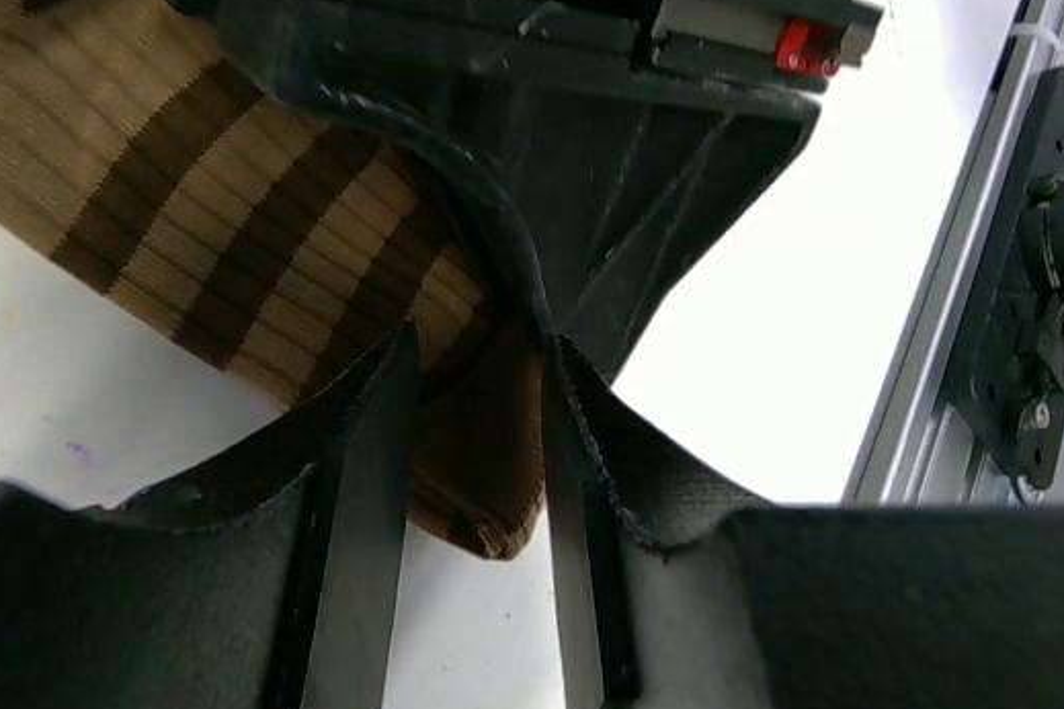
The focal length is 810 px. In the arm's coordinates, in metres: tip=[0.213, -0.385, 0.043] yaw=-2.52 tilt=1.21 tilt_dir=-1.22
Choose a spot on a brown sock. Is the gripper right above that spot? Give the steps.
Brown sock: pixel (31, 82)
Going straight down, the gripper lands at: (400, 362)
Offset right in the image ~ -0.077 m
Offset up in the image ~ 0.042 m
Image right, in the arm's axes = (cos(yaw), sin(yaw)) = (cos(-2.52), sin(-2.52)) = (-0.813, -0.582)
Image up, in the arm's axes = (-sin(yaw), cos(yaw)) = (0.582, -0.813)
Move = offset right * image right + offset up * image up = -0.077 * (-0.813, -0.582) + 0.042 * (0.582, -0.813) = (0.087, 0.011) m
Target = tip + move = (0.213, -0.385) + (0.087, 0.011) = (0.300, -0.374) m
Length of the move = sqrt(0.087**2 + 0.011**2) = 0.088 m
Lined up (within 0.02 m)? 0.088 >= 0.02, so no
